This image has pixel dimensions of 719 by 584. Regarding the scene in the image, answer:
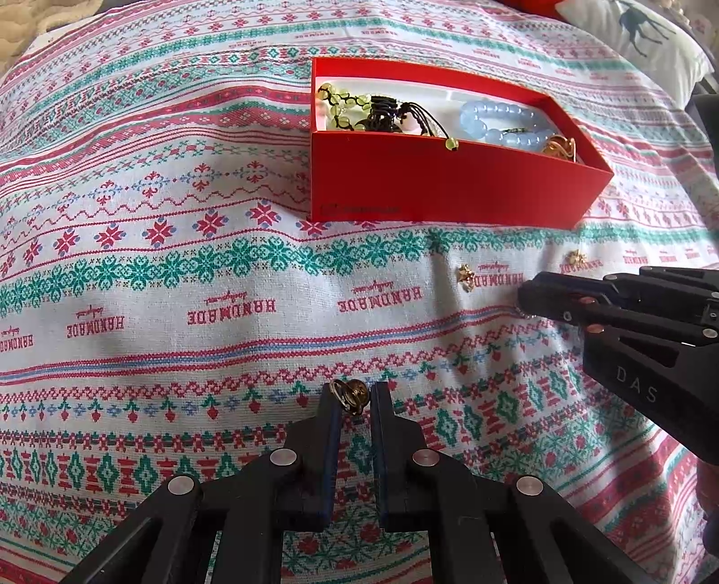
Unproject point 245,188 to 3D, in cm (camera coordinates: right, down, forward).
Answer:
(-6.2, -6.2, 16.5)

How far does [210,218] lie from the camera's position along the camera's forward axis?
0.156 m

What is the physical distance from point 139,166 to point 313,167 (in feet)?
0.385

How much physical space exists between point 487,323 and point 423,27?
1.263 feet

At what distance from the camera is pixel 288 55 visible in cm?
23.2

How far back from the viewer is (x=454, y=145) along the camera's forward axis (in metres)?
0.132

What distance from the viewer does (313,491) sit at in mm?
67

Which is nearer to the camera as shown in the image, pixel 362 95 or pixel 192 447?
pixel 192 447

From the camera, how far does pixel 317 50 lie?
236mm

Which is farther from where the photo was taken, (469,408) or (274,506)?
(469,408)

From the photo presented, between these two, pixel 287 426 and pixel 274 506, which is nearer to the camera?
pixel 274 506

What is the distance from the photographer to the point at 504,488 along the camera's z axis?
67mm

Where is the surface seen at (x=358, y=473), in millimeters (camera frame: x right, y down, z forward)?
(0, 66, 116)

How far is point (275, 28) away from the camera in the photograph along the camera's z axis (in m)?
0.269

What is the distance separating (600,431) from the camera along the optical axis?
0.438ft

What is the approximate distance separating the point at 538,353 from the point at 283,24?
409 mm

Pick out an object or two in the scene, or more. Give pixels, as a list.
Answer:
- deer-print pillow (638, 35)
- small gold ring (350, 399)
